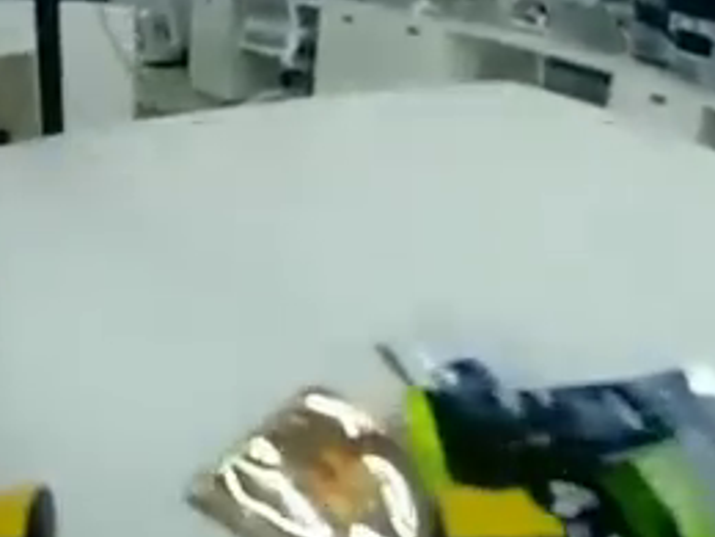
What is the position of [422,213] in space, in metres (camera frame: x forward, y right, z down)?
(0.375, 0.043, -0.035)

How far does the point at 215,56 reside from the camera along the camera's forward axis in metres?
3.414

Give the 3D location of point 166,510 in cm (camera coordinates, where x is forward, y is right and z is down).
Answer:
(14.9, -5.2, 7.1)

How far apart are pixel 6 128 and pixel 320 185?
172.9 centimetres

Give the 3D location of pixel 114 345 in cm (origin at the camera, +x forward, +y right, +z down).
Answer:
(21.0, -9.4, 3.1)

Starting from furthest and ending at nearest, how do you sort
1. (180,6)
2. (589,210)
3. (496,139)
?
(180,6), (496,139), (589,210)

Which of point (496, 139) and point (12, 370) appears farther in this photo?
point (496, 139)

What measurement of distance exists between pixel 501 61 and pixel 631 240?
2524 mm

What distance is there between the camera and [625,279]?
1.081 feet

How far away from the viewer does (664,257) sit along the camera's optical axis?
0.372 m

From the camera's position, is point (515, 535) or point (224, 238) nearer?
point (515, 535)

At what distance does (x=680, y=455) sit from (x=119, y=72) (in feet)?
6.667

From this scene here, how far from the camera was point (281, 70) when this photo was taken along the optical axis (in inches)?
126.62

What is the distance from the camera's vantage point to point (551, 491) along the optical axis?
0.165 metres

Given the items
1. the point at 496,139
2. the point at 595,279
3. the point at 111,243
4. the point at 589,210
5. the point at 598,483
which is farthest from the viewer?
the point at 496,139

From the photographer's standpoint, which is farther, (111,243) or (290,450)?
(111,243)

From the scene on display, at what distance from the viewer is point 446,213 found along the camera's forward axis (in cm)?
38.0

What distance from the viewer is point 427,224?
1.177 ft

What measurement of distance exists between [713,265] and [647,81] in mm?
2028

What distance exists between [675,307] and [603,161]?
319 millimetres

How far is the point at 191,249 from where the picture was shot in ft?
0.949

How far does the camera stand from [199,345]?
0.220m

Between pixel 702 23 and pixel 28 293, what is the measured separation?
17.085ft
